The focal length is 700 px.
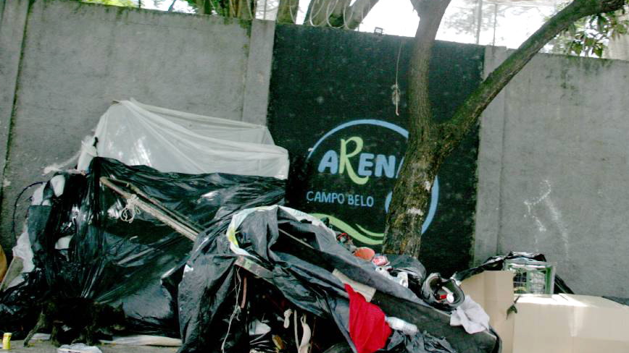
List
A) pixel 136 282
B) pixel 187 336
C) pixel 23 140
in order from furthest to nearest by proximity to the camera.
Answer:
pixel 23 140 > pixel 136 282 > pixel 187 336

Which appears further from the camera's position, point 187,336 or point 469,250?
point 469,250

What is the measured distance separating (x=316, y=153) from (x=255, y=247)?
4.06 m

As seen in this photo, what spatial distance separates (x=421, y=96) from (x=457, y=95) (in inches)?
77.6

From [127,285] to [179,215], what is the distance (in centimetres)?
87

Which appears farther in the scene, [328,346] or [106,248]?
[106,248]

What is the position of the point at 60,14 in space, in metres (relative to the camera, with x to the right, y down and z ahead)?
(-3.08, -1.97, 8.50)

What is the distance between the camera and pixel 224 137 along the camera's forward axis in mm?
7885

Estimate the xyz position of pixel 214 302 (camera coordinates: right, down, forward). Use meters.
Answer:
(-0.67, 0.85, 4.70)

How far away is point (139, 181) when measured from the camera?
695 centimetres

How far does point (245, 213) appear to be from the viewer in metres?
4.92

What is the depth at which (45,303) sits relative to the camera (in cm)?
636

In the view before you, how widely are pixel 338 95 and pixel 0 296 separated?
4.48 m

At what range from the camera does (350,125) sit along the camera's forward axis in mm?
8712

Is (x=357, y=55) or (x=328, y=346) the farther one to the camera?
(x=357, y=55)

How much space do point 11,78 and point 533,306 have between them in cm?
651

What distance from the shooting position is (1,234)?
811cm

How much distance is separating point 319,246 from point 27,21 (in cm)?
567

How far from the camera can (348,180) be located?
8619mm

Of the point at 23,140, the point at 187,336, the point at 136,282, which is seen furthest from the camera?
the point at 23,140

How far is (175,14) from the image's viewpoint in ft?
28.3

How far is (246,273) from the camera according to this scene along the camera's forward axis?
4.69 m

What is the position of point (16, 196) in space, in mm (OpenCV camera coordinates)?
(-3532, 236, 8209)
